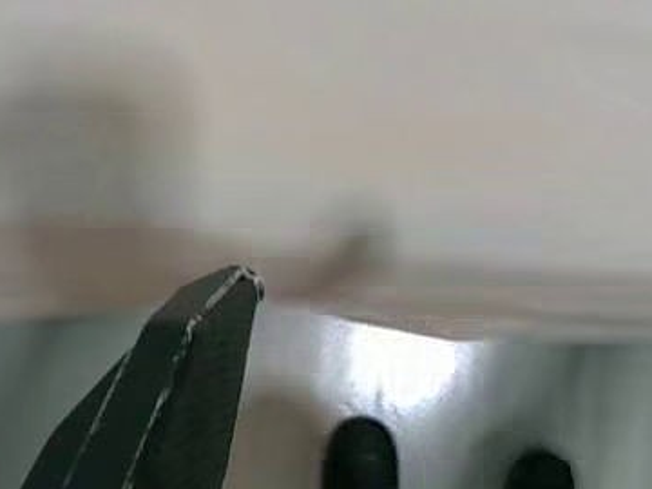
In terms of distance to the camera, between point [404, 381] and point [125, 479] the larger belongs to point [404, 381].
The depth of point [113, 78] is 20.8 cm.
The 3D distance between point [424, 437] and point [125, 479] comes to 64.6 cm.
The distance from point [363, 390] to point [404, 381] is 4.0 cm.
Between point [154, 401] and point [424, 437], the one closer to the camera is point [154, 401].
